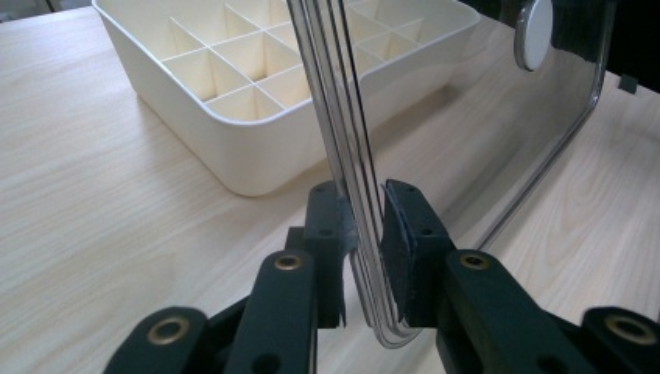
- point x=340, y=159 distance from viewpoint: 82 mm
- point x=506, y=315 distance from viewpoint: 56 mm
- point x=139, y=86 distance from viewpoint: 280 mm
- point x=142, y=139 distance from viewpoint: 270 mm
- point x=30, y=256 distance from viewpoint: 201 mm
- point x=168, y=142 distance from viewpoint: 271 mm
